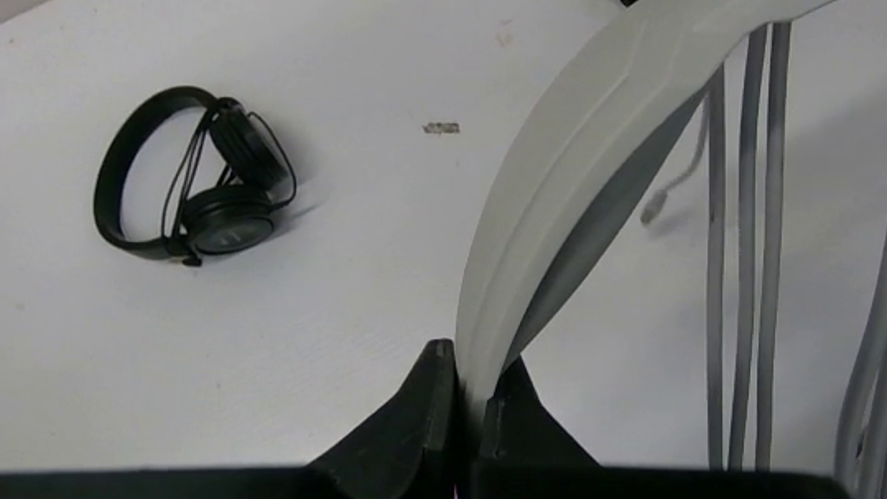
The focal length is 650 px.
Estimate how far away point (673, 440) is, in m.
0.48
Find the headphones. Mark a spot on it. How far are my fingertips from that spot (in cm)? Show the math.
Where the fingertips would meet: pixel (480, 360), depth ≈ 14.9 cm
Headphones: pixel (227, 219), depth ≈ 48.8 cm
Forward = object depth - fingertip depth = 48.8 - 14.9 = 33.9 cm
Right of the fingertips ≈ -20.6 cm
Down from the fingertips ≈ -6.8 cm
Distance = √(forward² + right² + down²) = √(33.9² + (-20.6)² + (-6.8)²) = 40.2 cm
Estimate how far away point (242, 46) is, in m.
0.59
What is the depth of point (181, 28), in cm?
59.6
